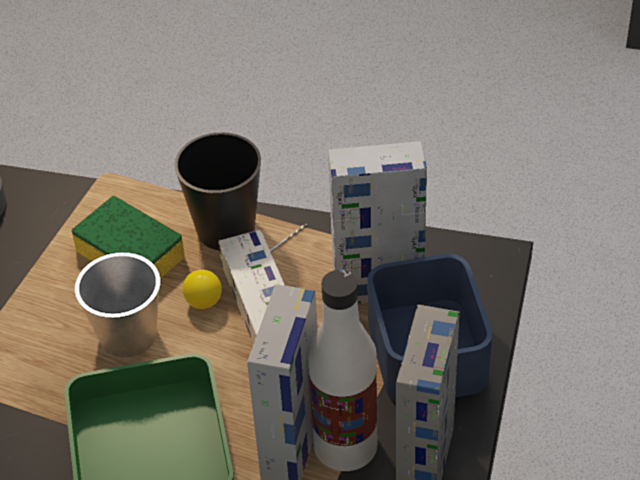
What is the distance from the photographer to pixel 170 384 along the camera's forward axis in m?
1.445

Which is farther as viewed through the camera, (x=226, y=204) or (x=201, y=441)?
(x=226, y=204)

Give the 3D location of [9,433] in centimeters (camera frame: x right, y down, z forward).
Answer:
(-29.8, 18.6, 141.6)

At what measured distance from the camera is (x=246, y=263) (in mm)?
1504

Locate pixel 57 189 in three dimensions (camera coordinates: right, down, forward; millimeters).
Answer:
(-292, -56, 1641)

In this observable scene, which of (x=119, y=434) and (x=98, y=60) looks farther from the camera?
(x=98, y=60)

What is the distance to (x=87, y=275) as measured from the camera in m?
1.454

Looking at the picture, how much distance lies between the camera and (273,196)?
257.2 cm

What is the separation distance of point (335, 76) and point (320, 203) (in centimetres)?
33.5

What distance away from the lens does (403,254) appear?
57.56 inches

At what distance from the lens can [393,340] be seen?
1473 millimetres

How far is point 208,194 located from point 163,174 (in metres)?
1.145

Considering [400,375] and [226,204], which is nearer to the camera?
[400,375]

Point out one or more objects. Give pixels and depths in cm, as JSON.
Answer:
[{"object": "bottle", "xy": [343, 379], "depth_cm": 127.1}, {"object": "cup", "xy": [120, 294], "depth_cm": 149.2}]

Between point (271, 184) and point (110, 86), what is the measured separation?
413 millimetres

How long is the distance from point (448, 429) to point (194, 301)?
0.303m

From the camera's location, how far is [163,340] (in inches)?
58.55

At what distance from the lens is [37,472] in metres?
1.384
